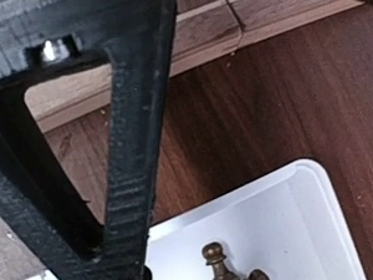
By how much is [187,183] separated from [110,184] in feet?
0.452

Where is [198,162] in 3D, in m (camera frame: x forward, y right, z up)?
(0.227, 0.006, -0.012)

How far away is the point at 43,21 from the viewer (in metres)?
0.069

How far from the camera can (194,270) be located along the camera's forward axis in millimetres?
212

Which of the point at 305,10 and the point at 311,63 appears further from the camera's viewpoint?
the point at 311,63

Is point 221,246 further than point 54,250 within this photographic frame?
Yes

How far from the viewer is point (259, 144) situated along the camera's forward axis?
23.1cm

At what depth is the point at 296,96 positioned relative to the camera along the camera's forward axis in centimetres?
23.8

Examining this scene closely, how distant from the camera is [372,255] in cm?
22.4

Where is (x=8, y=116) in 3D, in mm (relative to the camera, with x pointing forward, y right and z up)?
(100, -45, 6)

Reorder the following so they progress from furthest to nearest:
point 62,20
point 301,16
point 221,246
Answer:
point 301,16
point 221,246
point 62,20

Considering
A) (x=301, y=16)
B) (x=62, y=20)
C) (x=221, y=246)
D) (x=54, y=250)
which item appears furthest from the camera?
(x=301, y=16)

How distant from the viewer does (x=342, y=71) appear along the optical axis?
0.243 metres

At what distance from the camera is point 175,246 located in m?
0.214

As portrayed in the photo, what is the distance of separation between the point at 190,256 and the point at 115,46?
0.160 metres

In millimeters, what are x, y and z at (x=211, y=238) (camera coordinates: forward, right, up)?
(216, 14, -51)

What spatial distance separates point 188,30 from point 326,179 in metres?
0.101

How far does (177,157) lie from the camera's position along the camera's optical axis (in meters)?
0.227

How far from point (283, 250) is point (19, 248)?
0.469 feet

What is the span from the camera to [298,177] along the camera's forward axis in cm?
20.0

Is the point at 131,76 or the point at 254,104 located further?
the point at 254,104

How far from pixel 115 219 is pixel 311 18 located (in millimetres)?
194

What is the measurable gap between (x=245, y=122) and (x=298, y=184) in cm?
4.7
